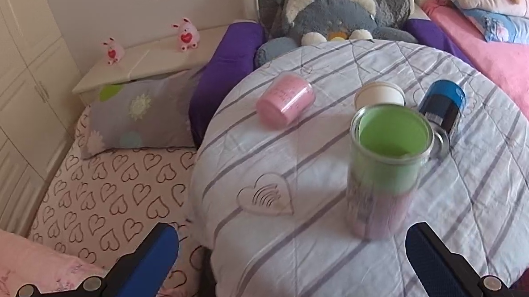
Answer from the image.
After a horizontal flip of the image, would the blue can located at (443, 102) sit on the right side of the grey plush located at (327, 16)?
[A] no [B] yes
[A] no
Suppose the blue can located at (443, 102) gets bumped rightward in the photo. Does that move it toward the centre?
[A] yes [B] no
[B] no
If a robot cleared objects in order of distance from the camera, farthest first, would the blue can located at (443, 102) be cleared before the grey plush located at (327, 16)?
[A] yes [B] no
[B] no
